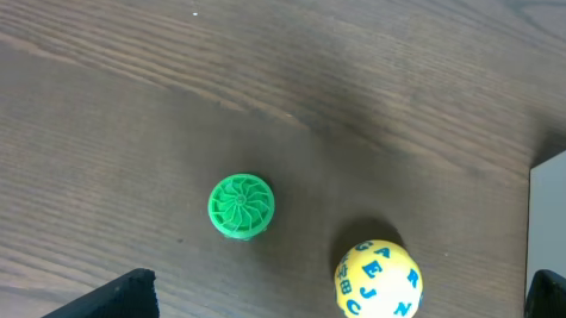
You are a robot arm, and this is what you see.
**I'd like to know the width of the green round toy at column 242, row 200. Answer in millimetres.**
roughly 52mm

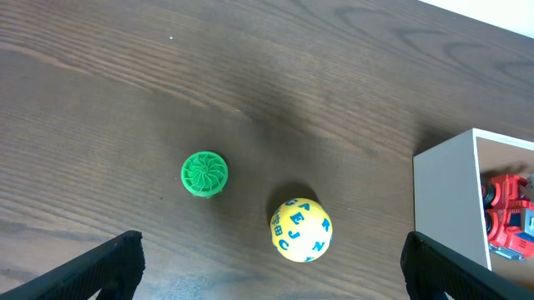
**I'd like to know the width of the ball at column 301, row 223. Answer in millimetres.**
roughly 63mm

